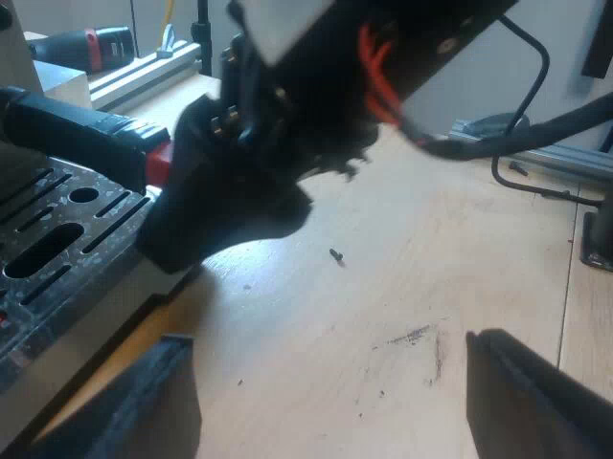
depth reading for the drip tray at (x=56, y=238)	14.4 inches.
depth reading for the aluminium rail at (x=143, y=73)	25.6 inches.
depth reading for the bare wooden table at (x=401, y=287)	16.9 inches.
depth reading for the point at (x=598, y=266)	18.2 inches.
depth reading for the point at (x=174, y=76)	27.5 inches.
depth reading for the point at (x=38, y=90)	16.0 inches.
